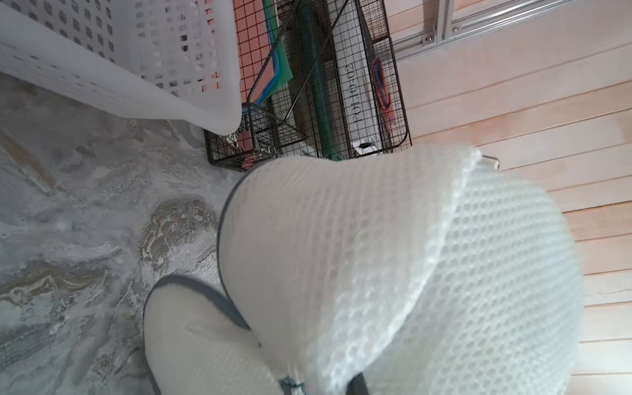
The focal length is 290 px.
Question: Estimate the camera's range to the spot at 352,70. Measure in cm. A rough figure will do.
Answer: approx. 52 centimetres

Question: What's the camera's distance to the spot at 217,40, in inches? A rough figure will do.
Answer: approx. 11 inches

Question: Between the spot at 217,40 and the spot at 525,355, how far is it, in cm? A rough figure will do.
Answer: approx. 32 centimetres

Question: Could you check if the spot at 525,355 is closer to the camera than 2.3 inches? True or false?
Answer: false

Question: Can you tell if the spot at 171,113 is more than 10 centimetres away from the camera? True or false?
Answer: true

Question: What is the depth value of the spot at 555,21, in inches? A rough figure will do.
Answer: approx. 25 inches

